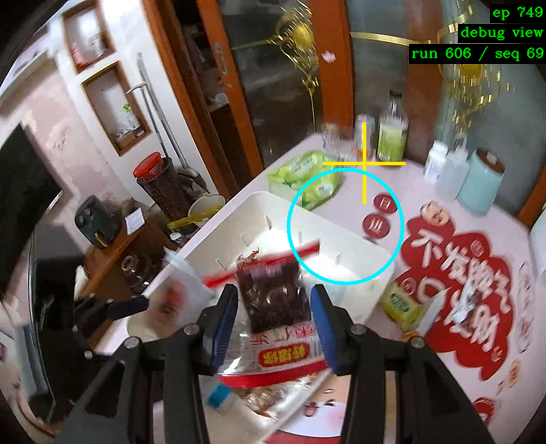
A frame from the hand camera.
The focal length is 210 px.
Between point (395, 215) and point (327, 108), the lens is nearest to point (395, 215).
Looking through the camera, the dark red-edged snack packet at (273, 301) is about 0.113 m away.
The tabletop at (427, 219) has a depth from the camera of 0.346 m.
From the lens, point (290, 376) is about 0.099 m away.
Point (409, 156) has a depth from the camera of 0.473 m.
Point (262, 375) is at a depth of 0.098 m.
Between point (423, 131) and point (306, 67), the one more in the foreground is point (423, 131).
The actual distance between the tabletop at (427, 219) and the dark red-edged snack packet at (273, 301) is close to 0.399 m.
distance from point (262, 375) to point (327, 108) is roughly 0.627 m
